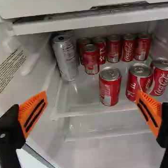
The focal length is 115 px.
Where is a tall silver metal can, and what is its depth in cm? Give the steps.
Position in the image: (67, 59)
Endpoints: (60, 35), (73, 79)
Size in the image = √((73 - 60)² + (79 - 35)²) = 46 px
Physical size ≈ 15.9 cm
Distance from the camera = focal length · physical size / size in the image = 115 · 15.9 / 46 = 39.8 cm
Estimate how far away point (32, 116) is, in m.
0.14
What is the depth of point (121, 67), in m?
0.47
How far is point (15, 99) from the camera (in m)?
0.19
